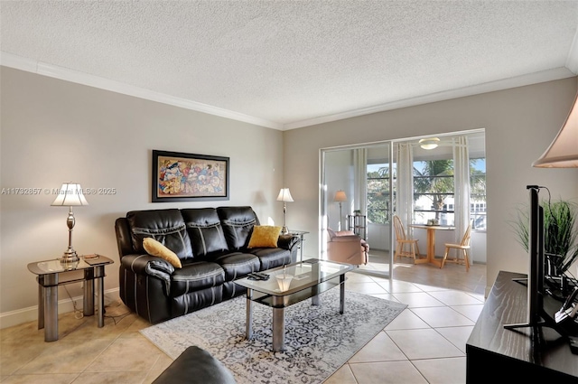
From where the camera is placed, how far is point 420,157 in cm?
624

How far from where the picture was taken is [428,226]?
18.4ft

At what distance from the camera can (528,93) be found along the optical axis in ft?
11.1

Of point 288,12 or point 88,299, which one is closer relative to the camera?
point 288,12

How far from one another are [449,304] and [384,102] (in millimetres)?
2888

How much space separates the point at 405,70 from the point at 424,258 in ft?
12.7

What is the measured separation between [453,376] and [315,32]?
2.85 meters

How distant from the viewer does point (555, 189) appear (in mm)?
3234

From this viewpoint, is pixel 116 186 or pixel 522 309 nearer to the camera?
pixel 522 309

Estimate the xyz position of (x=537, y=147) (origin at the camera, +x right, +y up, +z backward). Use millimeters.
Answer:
(2855, 508, -3334)

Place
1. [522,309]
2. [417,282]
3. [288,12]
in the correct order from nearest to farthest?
[522,309]
[288,12]
[417,282]

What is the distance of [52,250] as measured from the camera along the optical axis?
3.14 metres

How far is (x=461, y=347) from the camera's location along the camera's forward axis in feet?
8.02

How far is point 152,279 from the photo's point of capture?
2803mm

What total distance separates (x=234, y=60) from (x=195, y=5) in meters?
0.86

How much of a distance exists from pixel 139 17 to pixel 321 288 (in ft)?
9.47

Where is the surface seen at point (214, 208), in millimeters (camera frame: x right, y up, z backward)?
(-1150, -251, -4484)

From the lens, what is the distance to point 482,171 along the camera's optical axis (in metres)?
5.63

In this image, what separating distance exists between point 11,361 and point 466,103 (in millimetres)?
5350

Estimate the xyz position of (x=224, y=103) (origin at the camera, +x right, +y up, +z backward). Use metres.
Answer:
(-0.98, 1.34, -4.41)

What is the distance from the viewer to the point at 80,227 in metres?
3.29

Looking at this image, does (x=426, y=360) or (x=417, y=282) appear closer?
(x=426, y=360)

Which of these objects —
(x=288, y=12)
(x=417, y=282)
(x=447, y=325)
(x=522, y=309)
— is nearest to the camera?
(x=522, y=309)
